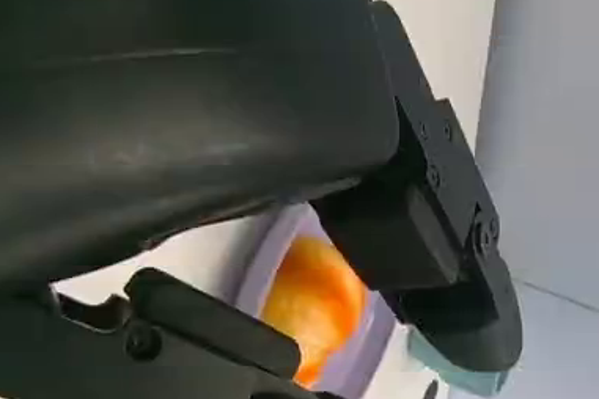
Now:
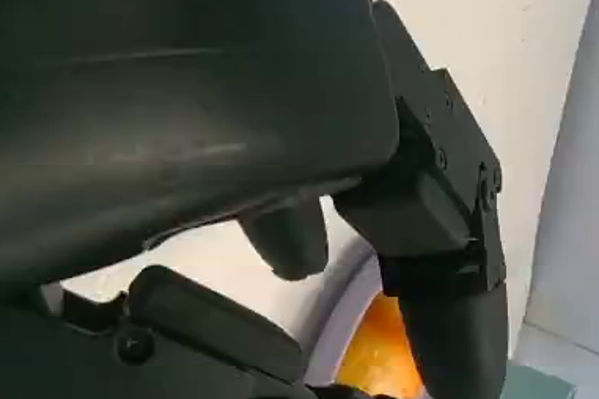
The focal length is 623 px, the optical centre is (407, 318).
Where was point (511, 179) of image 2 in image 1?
hidden
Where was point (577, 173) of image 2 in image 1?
[511, 109]
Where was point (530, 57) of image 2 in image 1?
out of view
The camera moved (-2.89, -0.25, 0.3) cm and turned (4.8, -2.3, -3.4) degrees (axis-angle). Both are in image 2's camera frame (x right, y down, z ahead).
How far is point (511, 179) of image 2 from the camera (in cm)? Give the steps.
Same point in image 1: hidden, so can't triangulate
Estimated depth: about 49.7 cm
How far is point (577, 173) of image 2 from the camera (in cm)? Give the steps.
Same point in image 1: (511, 109)
Lens distortion: small
With the camera's turn undone = (511, 109) rotated by (-4.8, 2.3, 3.4) degrees = (545, 171)
Disparity in x = 545 - 577 = -32 px
Pixels from centre = 545 - 407 = 138 px
Depth = (focal length * move right - pixels from centre * move ahead) / disparity = (623 * (-2.89) - 138 * 0.3) / (-32) = (-1800.47 - 41.4) / (-32) = -1841.87 / (-32) = 57.6 cm
